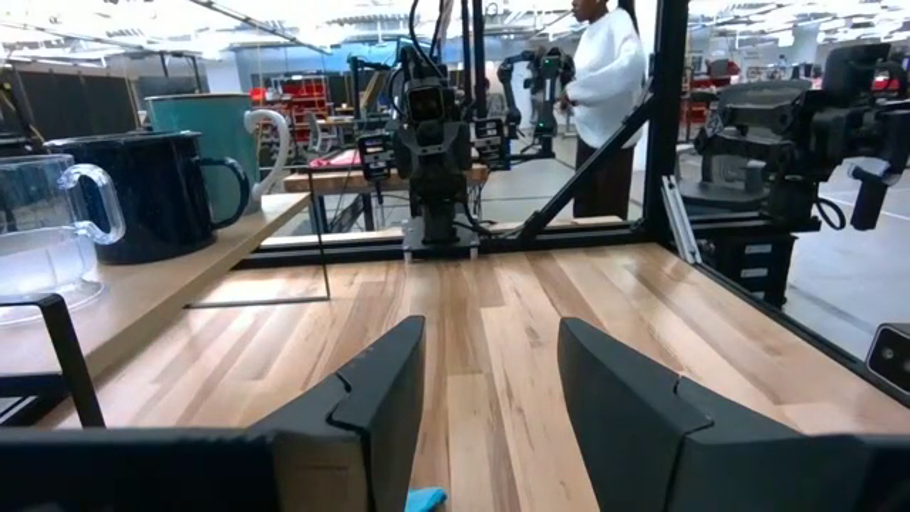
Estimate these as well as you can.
To line up on the handle located at 83,169, the camera view shows the gripper should go up.
The black mug located at 152,162 lies ahead of the gripper tips, along the gripper axis, by 240 mm.
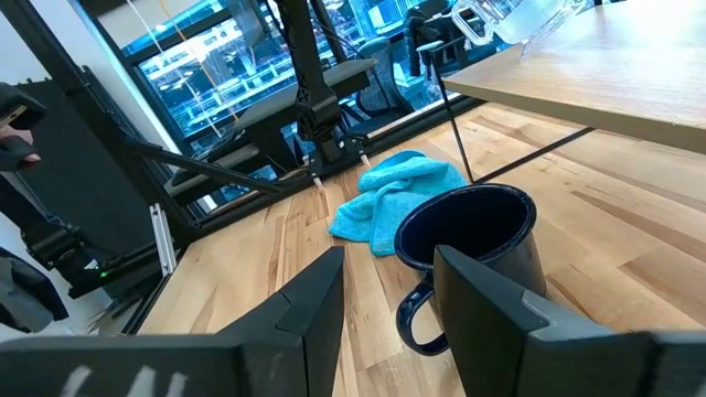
To line up on the handle located at 415,299, the camera view shows the gripper should go down.
The black mug located at 479,218 lies ahead of the gripper tips, along the gripper axis, by 179 mm.
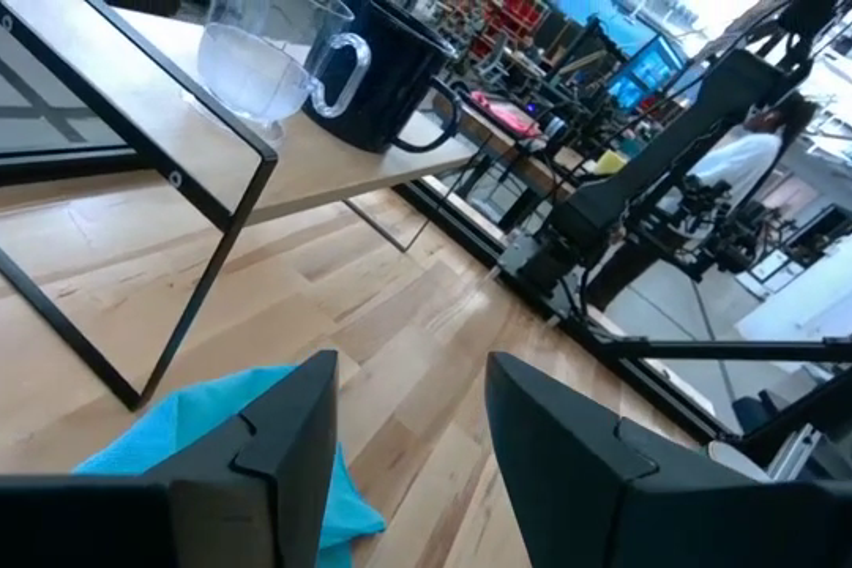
To line up on the handle located at 341,40, the camera view shows the gripper should go up.
The handle located at 341,40 lies ahead of the gripper tips, along the gripper axis, by 207 mm.
